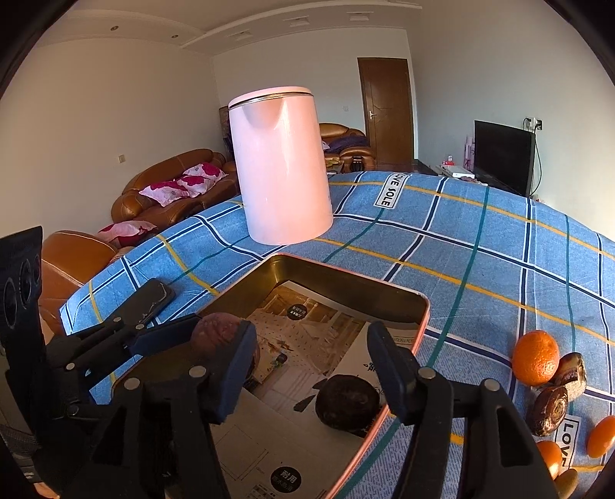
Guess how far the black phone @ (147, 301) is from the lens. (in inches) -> 9.7 inches
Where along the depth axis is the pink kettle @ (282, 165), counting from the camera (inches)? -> 11.0 inches
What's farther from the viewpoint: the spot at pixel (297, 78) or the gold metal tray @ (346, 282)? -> The spot at pixel (297, 78)
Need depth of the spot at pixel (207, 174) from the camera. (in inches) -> 98.5 inches
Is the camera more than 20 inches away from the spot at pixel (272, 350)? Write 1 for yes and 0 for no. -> 0
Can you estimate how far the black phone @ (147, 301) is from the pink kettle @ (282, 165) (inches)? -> 9.7 inches
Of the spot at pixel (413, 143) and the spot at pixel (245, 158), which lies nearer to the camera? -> The spot at pixel (245, 158)
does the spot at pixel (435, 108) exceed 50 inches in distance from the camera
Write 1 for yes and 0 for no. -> 1
